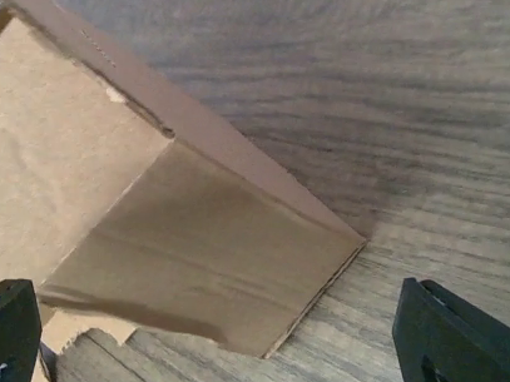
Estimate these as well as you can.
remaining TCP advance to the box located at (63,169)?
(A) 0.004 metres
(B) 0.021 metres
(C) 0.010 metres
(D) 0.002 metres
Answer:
(B) 0.021 metres
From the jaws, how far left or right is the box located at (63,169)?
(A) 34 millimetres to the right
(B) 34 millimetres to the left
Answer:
(B) 34 millimetres to the left
